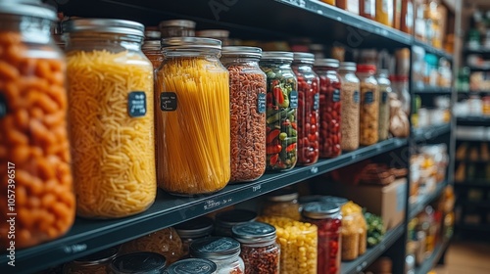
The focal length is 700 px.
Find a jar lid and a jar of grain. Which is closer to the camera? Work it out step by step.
Jar lid: pixel (105, 26), depth ≈ 90.7 cm
Jar of grain: pixel (349, 107), depth ≈ 154.1 cm
Compare the depths: 90.7 < 154.1
Answer: jar lid
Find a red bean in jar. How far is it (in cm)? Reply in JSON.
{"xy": [307, 109], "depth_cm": 133.3}
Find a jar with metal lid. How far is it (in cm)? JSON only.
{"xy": [111, 116], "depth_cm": 90.5}
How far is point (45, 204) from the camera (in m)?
0.821
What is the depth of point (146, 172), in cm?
94.7
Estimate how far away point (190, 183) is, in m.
1.039
